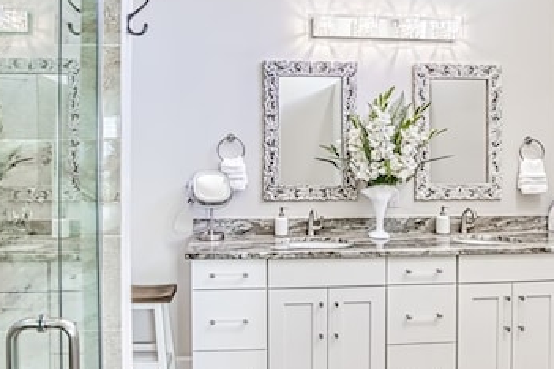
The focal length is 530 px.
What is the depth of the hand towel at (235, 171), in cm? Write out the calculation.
Edges: (238, 156), (238, 191)
True span ≈ 22.0 cm
Apparent span = 191 - 156 = 35 px
Depth = focal length · true span / apparent span = 530 · 22.0 / 35 = 333.1 cm
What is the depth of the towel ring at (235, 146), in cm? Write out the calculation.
Edges: (215, 148), (246, 148)
True span ≈ 19.2 cm
Apparent span = 246 - 215 = 31 px
Depth = focal length · true span / apparent span = 530 · 19.2 / 31 = 328.3 cm
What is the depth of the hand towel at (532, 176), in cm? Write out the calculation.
Edges: (532, 158), (532, 195)
True span ≈ 24.5 cm
Apparent span = 195 - 158 = 37 px
Depth = focal length · true span / apparent span = 530 · 24.5 / 37 = 350.9 cm
